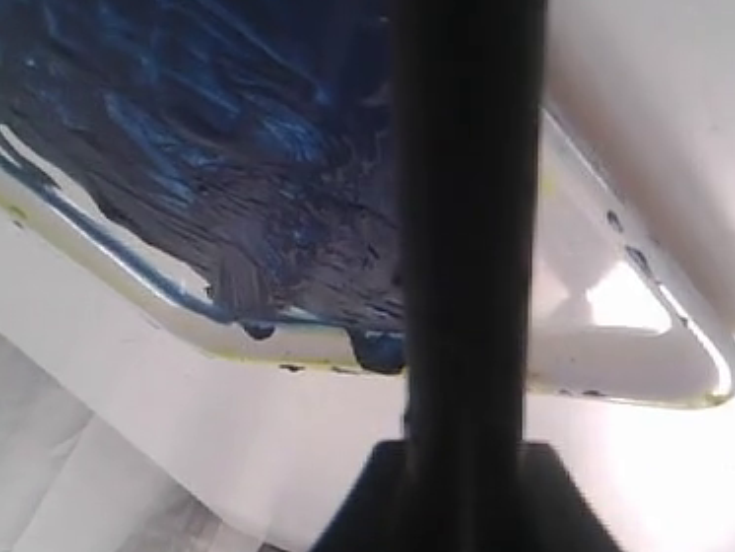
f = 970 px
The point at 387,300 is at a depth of 294 millimeters.
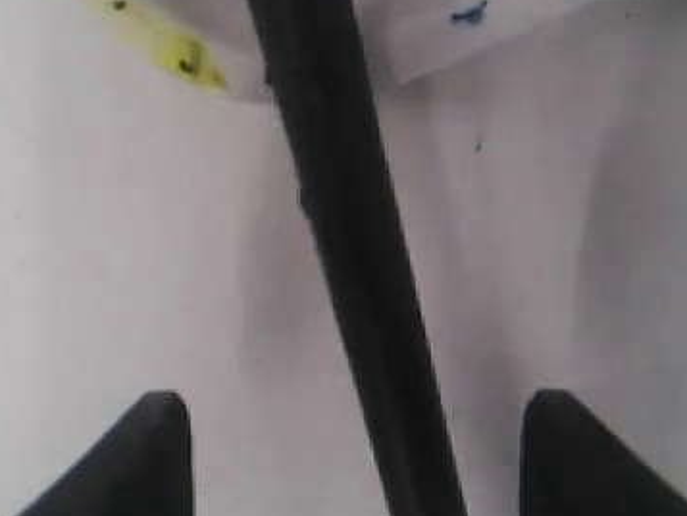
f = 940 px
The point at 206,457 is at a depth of 108 millimeters.
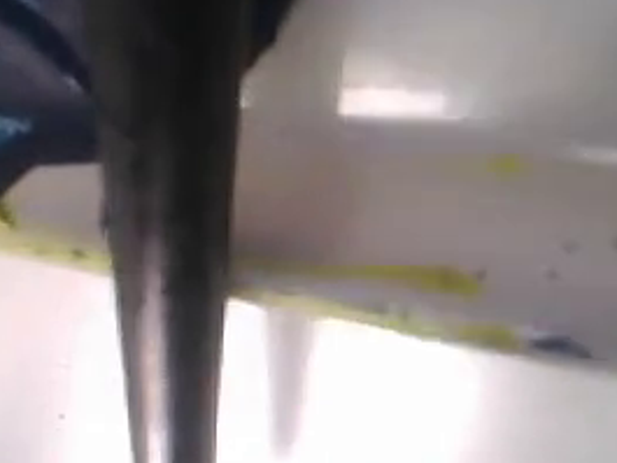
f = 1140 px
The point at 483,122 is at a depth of 95 millimeters.
